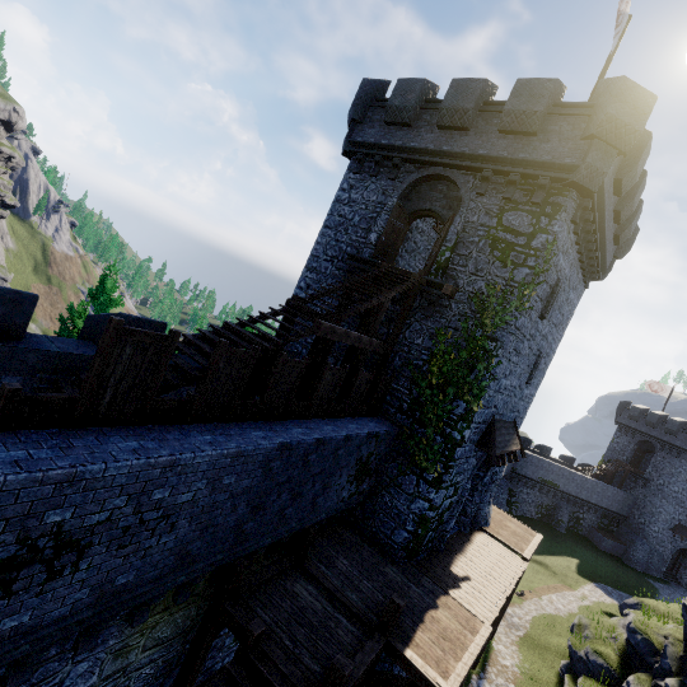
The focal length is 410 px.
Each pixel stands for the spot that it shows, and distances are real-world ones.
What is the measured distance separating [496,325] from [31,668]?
1371 centimetres

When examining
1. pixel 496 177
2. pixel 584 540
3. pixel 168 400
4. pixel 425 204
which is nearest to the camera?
pixel 168 400

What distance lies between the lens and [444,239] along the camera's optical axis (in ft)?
52.5

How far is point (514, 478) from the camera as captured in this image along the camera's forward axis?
47.5 metres

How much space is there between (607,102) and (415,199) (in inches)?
274

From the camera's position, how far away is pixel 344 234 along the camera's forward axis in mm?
18153

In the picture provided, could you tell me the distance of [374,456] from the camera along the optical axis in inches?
550

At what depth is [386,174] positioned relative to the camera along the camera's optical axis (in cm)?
1748

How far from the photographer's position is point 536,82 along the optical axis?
537 inches

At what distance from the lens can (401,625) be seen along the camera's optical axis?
11248mm

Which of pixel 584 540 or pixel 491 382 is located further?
pixel 584 540

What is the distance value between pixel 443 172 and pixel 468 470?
11.8 m

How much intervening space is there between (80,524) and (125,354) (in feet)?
7.66

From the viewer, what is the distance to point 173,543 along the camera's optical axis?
714cm

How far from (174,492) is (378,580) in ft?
28.2

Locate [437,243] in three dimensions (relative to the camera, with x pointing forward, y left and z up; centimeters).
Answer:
(1597, -368, 396)

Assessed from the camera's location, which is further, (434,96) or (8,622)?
(434,96)

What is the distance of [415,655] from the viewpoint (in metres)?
10.4

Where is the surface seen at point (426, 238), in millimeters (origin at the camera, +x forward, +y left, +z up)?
(23202, -4767, 6055)

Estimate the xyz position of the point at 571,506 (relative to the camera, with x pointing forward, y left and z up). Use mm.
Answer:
(49231, -26761, -19041)

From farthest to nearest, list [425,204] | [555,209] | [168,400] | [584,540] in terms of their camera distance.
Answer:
[584,540] → [425,204] → [555,209] → [168,400]

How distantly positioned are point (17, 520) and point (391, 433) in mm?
11239

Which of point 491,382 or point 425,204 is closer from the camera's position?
point 491,382
